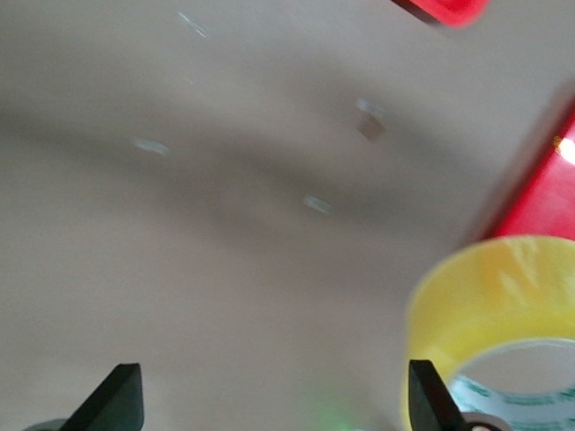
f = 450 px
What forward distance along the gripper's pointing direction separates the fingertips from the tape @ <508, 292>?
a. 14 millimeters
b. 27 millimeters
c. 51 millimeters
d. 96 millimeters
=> d.
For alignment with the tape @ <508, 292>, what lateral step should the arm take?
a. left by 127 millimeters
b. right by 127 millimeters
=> b.
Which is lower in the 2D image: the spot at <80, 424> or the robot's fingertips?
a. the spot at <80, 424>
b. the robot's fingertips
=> a.
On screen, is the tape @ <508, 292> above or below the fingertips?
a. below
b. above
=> b.
